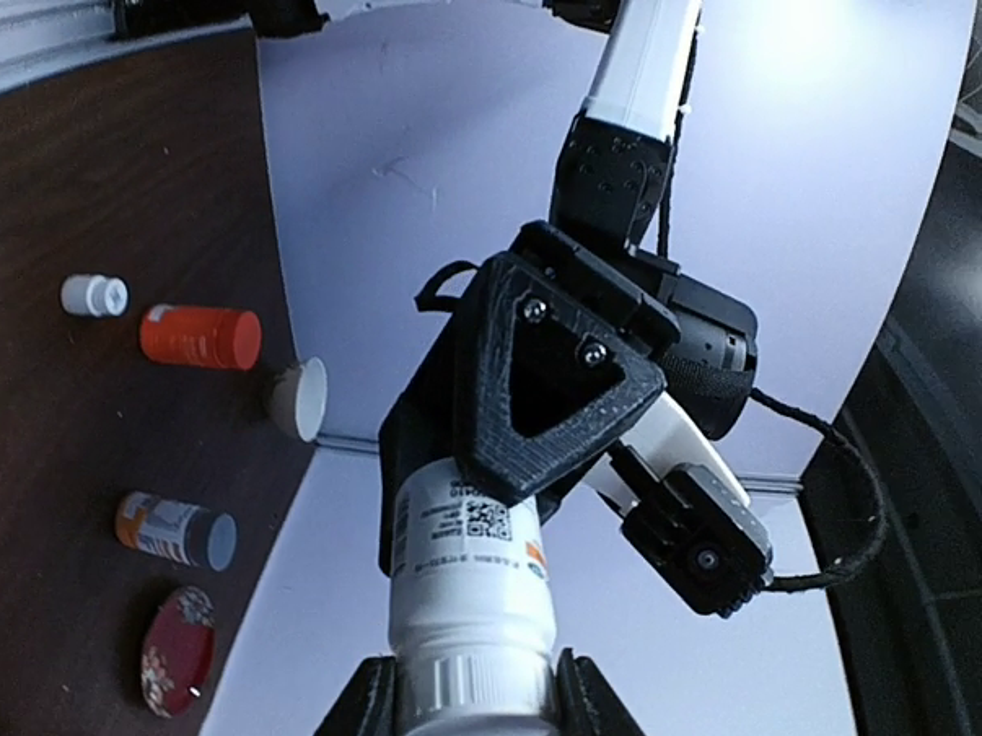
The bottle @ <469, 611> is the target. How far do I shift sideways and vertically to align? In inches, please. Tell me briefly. 0.1 inches left and 0.7 inches up.
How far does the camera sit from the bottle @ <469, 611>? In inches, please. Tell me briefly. Around 3.5 inches.
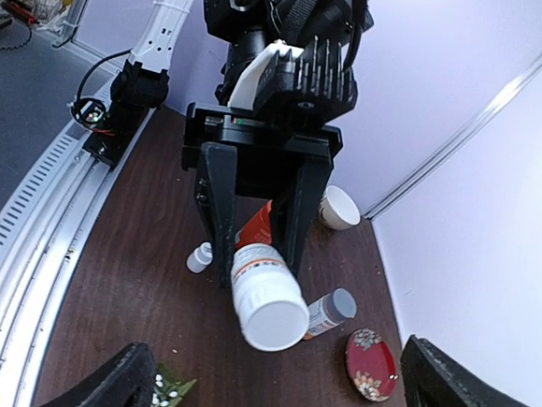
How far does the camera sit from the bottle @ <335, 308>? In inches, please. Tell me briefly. Around 17.7 inches.
